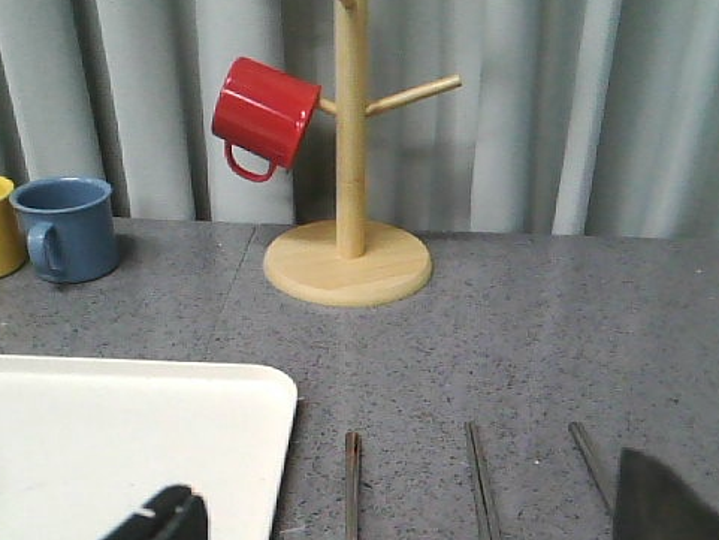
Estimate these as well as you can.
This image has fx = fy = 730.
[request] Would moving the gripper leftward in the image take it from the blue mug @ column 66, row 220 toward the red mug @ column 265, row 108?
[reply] No
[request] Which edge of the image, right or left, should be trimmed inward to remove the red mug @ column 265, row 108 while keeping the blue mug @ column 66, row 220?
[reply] Right
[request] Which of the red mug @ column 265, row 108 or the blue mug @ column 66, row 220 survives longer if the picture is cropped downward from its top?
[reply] The blue mug
